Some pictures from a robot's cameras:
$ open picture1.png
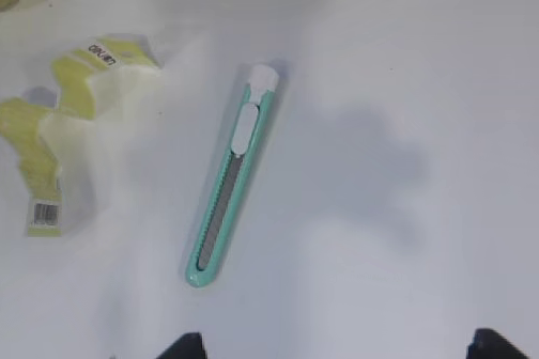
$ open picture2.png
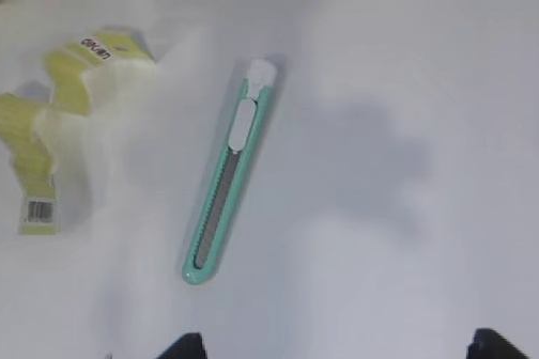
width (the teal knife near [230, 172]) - 1.7 cm
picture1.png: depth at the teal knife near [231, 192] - 28.8 cm
